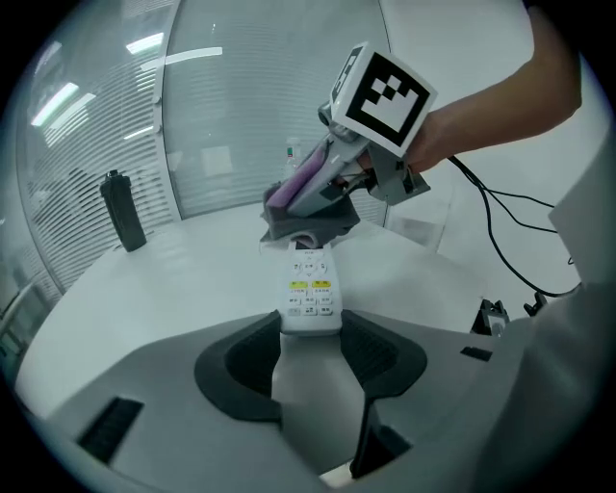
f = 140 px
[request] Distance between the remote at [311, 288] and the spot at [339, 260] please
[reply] It's about 3.8 inches.
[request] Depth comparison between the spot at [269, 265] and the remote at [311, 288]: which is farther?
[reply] My answer is the spot at [269, 265].
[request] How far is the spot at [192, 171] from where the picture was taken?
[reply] Approximately 14.9 inches.
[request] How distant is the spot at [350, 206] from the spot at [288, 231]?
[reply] Roughly 3.7 inches.
